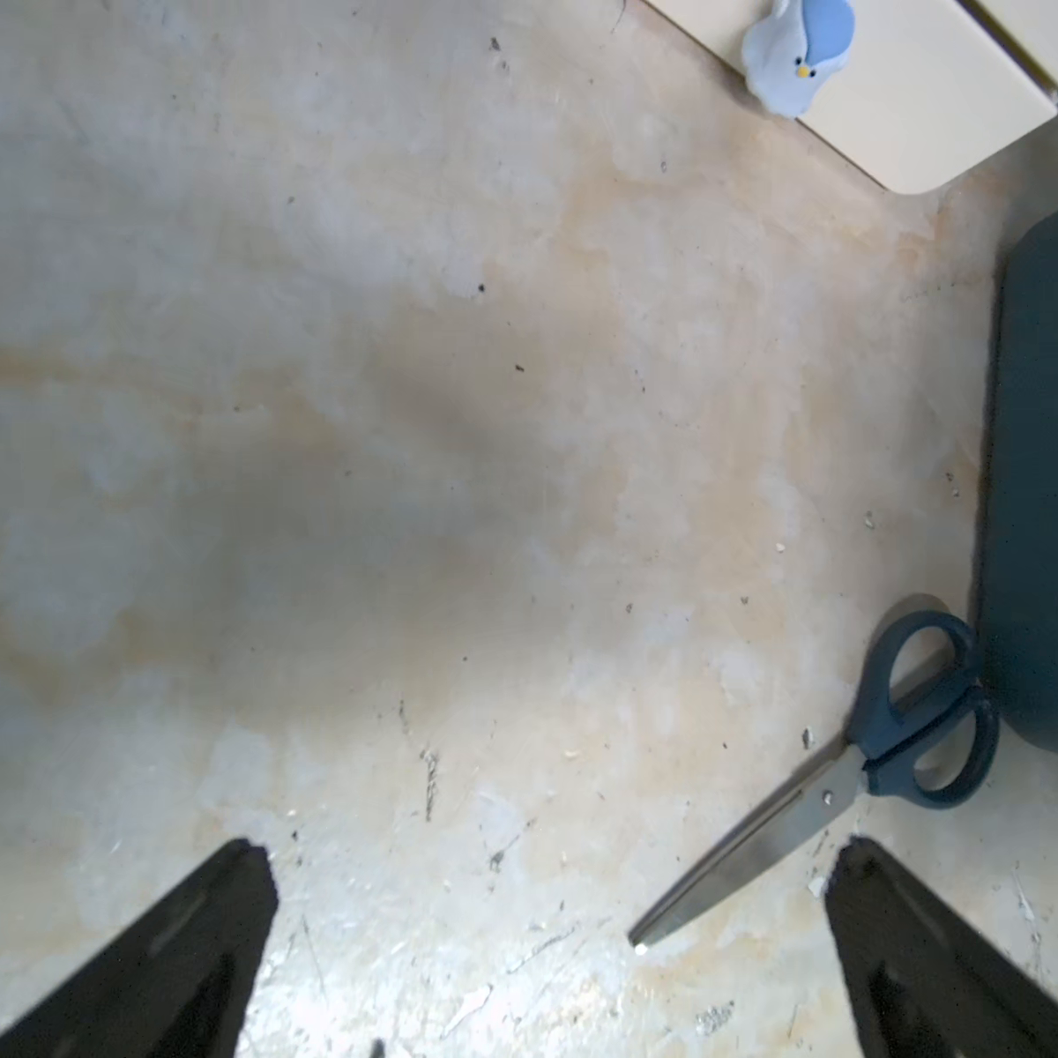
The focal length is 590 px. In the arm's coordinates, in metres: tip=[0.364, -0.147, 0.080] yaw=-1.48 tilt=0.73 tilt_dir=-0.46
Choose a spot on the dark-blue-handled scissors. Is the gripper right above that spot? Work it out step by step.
Dark-blue-handled scissors: pixel (890, 733)
Spot straight below the gripper: (457, 775)
Error right in the picture ≈ 0.151 m
Error up in the picture ≈ -0.001 m
Picture right, in the arm's axes = (cos(yaw), sin(yaw)) = (cos(-1.48), sin(-1.48)) = (0.091, -0.996)
Picture up, in the arm's axes = (-sin(yaw), cos(yaw)) = (0.996, 0.091)
Move = error right × picture right + error up × picture up = 0.151 × (0.091, -0.996) + (-0.001) × (0.996, 0.091) = (0.013, -0.150) m
Target = tip + move = (0.364, -0.147) + (0.013, -0.150) = (0.377, -0.297) m
Distance to move = √(0.013² + (-0.150)²) = 0.151 m
Lined up (within 0.02 m)? 0.151 ≥ 0.02, so no
